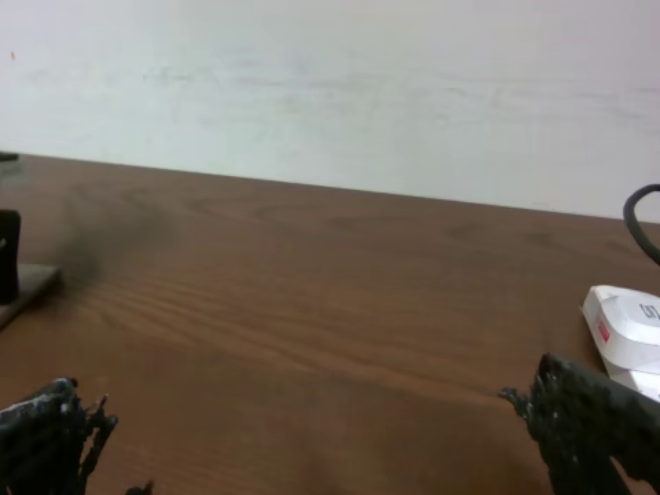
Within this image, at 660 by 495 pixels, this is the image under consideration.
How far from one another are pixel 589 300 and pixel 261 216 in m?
0.350

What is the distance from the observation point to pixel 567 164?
55.2cm

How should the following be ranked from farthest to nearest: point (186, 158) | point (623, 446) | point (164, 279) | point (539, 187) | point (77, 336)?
1. point (186, 158)
2. point (539, 187)
3. point (164, 279)
4. point (77, 336)
5. point (623, 446)

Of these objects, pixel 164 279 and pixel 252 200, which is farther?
pixel 252 200

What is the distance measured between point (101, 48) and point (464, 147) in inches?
20.58

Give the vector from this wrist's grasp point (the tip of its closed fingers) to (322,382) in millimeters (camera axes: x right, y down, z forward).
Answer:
(2, 63, 226)

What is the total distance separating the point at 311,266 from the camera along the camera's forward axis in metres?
0.455

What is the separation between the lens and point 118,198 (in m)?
0.584

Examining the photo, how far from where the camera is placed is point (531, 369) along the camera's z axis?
341 millimetres

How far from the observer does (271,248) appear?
0.483m

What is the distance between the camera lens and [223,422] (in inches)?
11.32

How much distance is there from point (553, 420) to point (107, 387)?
30.5 centimetres

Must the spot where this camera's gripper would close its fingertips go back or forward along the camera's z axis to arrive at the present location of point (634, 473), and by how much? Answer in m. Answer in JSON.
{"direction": "back", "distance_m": 0.024}

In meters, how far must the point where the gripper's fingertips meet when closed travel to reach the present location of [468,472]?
0.217

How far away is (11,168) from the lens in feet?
1.177

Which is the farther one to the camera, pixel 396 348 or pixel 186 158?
pixel 186 158

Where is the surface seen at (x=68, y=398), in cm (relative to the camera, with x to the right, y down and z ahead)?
(-5.3, 3.1, 8.6)

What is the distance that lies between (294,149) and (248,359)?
358mm

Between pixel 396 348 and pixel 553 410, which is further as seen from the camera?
pixel 396 348

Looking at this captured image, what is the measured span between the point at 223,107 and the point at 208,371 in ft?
1.349

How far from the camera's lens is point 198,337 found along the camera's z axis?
357mm

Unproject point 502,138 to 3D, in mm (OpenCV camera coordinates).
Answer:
(206, -132, 554)

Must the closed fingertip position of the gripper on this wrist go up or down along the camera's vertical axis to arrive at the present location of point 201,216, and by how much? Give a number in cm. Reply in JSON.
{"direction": "up", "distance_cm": 7.3}

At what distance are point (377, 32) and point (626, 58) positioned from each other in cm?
26.3

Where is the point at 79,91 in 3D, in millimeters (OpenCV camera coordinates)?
(-387, -241, 653)

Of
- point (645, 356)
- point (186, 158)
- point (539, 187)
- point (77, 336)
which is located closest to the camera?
point (645, 356)

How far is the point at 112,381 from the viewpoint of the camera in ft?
1.025
